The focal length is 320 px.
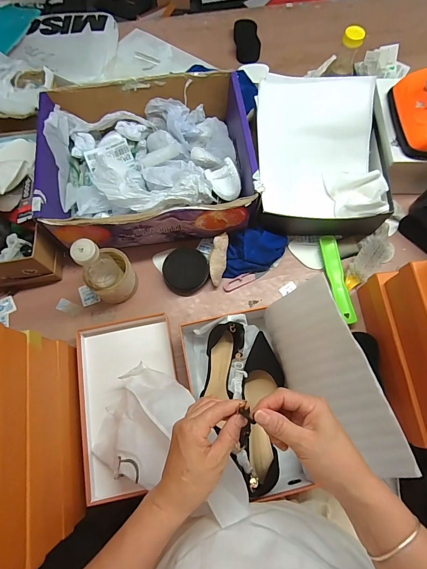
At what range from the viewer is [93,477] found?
553mm

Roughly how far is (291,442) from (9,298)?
2.041 feet

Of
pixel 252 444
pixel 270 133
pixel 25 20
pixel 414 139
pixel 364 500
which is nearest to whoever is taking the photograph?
pixel 364 500

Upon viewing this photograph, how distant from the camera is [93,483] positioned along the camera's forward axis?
0.551 metres

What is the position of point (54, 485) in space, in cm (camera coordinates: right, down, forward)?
(-22.6, 28.6, 45.6)

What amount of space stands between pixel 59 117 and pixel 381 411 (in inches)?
30.26

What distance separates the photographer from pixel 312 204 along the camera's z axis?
0.685 metres

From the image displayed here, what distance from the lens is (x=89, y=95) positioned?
0.689m

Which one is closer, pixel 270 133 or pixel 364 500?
pixel 364 500

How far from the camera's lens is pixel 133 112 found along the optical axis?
721 millimetres

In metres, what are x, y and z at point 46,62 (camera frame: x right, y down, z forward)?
(-0.434, -0.579, 0.836)

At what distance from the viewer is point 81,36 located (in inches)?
34.37

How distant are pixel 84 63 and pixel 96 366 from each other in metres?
0.788

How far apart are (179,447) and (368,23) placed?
3.977 feet

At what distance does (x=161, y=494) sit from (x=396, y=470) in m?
0.287

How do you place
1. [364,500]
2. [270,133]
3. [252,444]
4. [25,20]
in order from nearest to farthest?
[364,500] → [252,444] → [270,133] → [25,20]

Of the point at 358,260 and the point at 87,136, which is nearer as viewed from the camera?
the point at 358,260

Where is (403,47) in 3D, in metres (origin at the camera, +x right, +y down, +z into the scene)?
(0.542, -0.677, 0.915)

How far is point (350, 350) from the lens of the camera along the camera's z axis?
428mm

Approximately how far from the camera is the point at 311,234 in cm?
69.3

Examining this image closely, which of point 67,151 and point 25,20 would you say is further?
point 25,20

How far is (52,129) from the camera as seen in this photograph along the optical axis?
0.636 m

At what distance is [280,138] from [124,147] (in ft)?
1.125
